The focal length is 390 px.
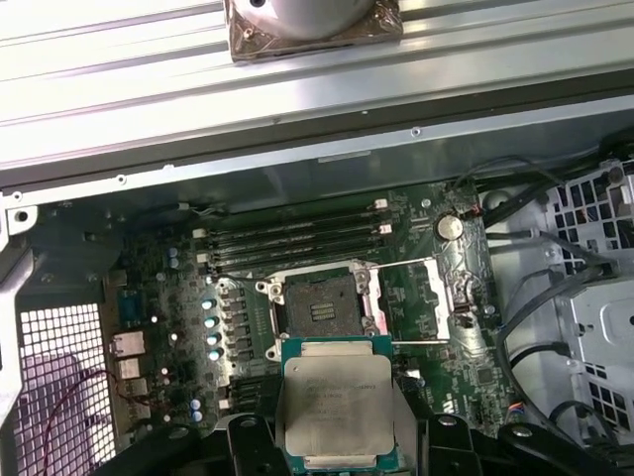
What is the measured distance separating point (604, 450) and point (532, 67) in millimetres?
306

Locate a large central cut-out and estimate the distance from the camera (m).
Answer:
(407,303), 0.321 m

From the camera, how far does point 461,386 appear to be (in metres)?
0.315

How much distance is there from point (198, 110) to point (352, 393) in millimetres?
300

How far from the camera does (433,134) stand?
0.181m

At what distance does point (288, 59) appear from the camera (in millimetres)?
362

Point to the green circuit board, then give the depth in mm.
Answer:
(475, 368), 316 mm

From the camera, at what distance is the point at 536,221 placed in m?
0.341

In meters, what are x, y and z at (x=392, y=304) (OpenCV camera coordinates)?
(0.064, 0.051, 0.321)

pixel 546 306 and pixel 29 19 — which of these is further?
pixel 29 19

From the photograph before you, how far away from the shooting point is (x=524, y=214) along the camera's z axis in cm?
34.2

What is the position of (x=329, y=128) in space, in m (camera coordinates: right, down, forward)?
(0.007, -0.052, 0.180)

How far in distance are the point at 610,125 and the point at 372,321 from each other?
208 millimetres

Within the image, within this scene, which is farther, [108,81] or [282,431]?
[108,81]

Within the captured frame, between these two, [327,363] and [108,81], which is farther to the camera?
[108,81]

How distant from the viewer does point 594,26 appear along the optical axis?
34.7cm

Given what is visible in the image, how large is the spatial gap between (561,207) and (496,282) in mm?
79

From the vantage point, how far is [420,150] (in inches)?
9.10

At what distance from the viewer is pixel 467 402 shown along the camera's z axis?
0.314 metres

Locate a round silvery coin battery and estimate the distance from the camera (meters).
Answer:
[452,227], 0.320 meters
